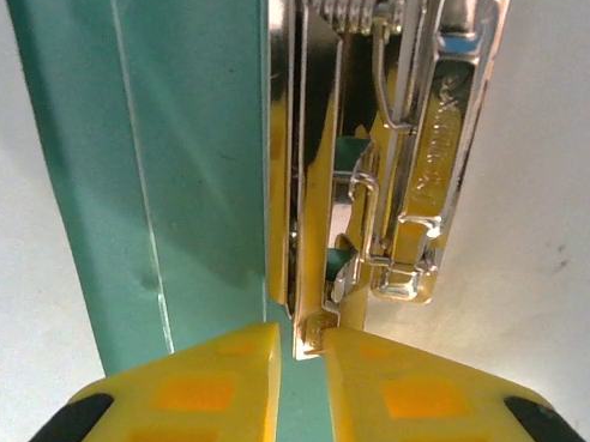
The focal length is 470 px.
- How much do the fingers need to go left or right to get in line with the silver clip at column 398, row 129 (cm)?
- 1.3 centimeters to the right, more or less.
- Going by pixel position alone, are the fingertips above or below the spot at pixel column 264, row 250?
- In the image, the fingertips are below the spot at pixel column 264, row 250.
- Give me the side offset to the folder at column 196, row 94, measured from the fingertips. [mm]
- Should be 16 millimeters to the left.
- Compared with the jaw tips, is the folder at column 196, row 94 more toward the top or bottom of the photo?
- The folder at column 196, row 94 is nearer the top of the photo than the jaw tips.
